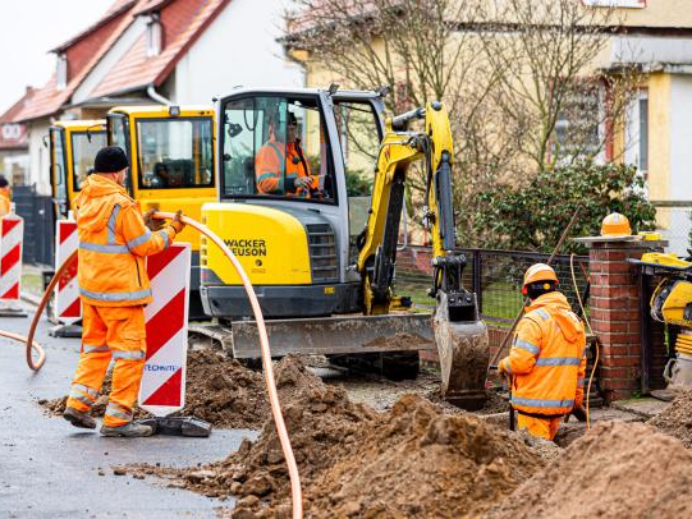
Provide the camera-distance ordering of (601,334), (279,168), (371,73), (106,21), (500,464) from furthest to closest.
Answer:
(106,21) > (371,73) > (279,168) > (601,334) > (500,464)

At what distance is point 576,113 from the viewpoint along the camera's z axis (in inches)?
819

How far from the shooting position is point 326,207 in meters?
13.8

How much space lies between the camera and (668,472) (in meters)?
5.95

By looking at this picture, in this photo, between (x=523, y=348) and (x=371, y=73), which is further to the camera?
(x=371, y=73)

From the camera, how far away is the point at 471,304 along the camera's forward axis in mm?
11545

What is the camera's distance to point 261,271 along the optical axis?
44.4 ft

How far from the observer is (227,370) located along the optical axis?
39.1 feet

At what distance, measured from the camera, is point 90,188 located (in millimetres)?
10155

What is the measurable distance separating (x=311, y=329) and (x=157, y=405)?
294 centimetres

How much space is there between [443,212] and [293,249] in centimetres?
196

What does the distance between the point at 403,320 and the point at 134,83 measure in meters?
25.0

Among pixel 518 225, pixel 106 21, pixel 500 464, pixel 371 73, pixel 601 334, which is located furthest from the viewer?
pixel 106 21

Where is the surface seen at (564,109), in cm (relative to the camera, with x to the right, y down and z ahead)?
(330, -227, 2078)

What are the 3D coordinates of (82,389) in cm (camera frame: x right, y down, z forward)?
(-195, 96, 1014)

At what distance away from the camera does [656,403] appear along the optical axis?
1133 cm

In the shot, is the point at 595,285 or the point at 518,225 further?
the point at 518,225

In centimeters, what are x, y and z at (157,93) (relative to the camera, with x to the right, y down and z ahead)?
(-503, -444, 3679)

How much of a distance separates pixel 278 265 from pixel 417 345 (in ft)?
5.22

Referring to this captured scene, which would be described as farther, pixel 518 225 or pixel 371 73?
pixel 371 73

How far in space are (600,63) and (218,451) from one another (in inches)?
652

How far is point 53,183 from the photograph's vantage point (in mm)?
21617

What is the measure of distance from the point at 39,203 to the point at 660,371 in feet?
78.1
